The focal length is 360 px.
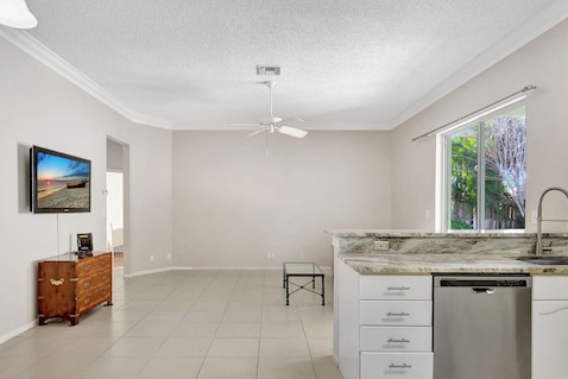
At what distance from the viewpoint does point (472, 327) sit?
2188mm

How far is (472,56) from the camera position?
13.7 feet

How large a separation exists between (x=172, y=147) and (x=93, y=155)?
231 cm

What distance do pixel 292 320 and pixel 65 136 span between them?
3.52 m

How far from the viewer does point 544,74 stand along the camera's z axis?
10.9 feet

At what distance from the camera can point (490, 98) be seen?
4116mm

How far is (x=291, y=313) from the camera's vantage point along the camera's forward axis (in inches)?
166

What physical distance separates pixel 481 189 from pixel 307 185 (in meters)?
3.41

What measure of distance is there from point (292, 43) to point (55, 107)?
2.83m

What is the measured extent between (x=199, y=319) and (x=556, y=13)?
440 cm

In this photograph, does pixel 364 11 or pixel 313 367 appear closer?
pixel 313 367

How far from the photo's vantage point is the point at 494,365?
218 centimetres

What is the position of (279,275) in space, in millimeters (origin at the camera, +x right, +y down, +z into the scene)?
(-89, 1616, 6635)

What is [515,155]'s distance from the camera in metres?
4.01

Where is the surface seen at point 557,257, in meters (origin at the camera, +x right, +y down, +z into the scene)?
(2.02, 0.51, 2.72)

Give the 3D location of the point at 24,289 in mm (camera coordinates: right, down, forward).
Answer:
(-2632, 1011, 3441)

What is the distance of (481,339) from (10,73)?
14.8 ft

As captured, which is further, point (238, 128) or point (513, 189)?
point (238, 128)

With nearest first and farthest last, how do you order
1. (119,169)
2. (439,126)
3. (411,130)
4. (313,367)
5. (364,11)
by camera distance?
(313,367) → (364,11) → (439,126) → (411,130) → (119,169)

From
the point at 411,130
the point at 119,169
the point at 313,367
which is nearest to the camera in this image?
the point at 313,367

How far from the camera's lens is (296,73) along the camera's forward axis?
4628mm

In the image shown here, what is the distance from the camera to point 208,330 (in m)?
3.53

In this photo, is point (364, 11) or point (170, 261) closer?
point (364, 11)
